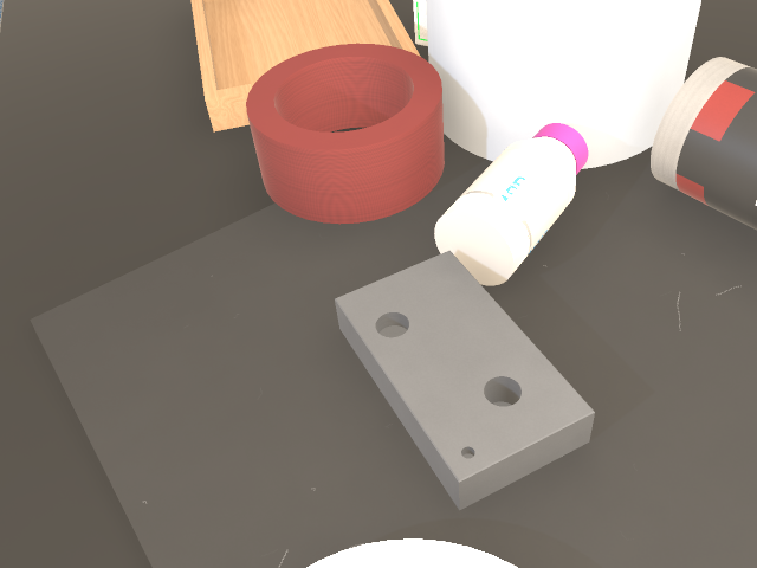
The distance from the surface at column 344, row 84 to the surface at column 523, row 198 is 0.155 m.
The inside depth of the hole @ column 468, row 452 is 0.005 m.
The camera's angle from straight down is 45°.
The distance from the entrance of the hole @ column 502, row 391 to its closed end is 0.017 m.
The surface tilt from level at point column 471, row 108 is 90°.
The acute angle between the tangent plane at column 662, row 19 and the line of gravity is 0°.
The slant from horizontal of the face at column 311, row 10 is 0°.
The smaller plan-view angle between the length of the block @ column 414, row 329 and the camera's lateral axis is 63°.
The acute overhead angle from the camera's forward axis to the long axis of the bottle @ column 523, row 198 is 40°.
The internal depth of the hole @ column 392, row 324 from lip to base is 0.009 m.
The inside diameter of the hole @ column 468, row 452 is 0.005 m.
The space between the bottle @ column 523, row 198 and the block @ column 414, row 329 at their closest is 0.005 m.
